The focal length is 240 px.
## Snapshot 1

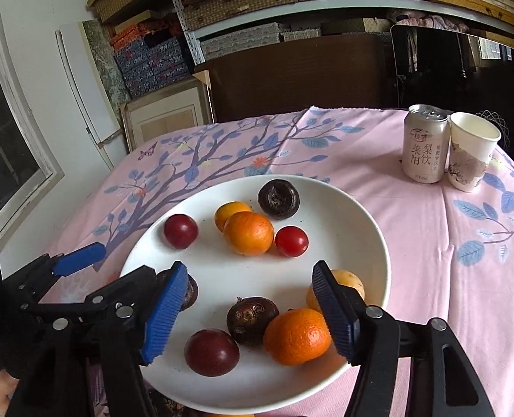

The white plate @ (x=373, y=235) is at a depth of 19.0 centimetres.
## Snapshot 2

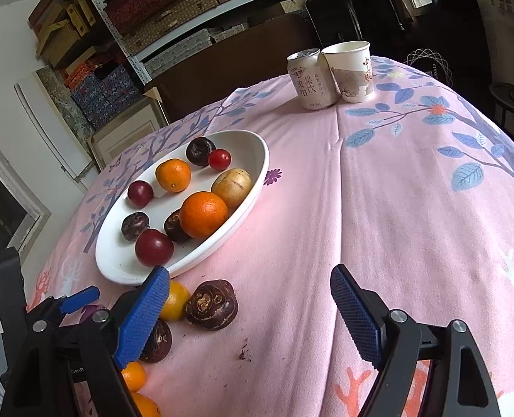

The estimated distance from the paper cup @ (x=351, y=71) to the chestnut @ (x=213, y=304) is 32.4 centimetres.
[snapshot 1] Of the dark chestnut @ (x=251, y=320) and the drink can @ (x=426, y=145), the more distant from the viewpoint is the drink can.
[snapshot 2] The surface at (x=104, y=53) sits 117.5 centimetres from the camera.
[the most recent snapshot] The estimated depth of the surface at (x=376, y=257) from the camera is 15.3 centimetres.
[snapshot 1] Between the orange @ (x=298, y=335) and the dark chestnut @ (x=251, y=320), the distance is 4.6 centimetres.
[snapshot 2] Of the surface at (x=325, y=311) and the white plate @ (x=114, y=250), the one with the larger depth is the white plate @ (x=114, y=250).
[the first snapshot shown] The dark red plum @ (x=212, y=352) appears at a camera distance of 13.5 centimetres.
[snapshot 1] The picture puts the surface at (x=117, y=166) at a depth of 55.8 centimetres.
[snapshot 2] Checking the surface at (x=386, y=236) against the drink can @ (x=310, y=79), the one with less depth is the surface at (x=386, y=236).
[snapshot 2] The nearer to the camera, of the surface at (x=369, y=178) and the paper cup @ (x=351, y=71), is the surface at (x=369, y=178).
